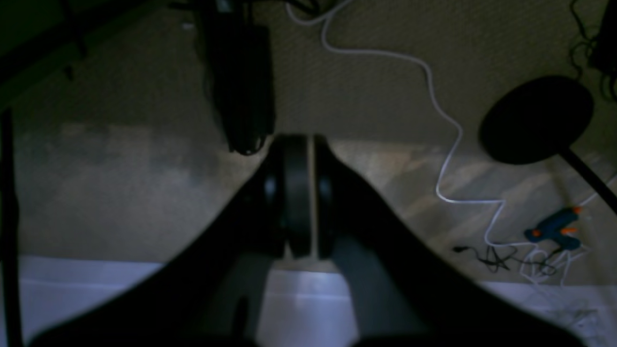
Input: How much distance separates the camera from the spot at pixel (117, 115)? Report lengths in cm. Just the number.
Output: 23.2
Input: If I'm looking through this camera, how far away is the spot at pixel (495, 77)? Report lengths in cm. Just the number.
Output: 23.9
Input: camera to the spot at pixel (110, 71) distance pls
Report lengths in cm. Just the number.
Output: 20.8
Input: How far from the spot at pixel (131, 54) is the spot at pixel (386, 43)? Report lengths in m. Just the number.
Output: 0.179
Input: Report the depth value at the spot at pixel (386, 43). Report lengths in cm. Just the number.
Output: 21.8
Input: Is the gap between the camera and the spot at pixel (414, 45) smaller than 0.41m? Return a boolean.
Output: True
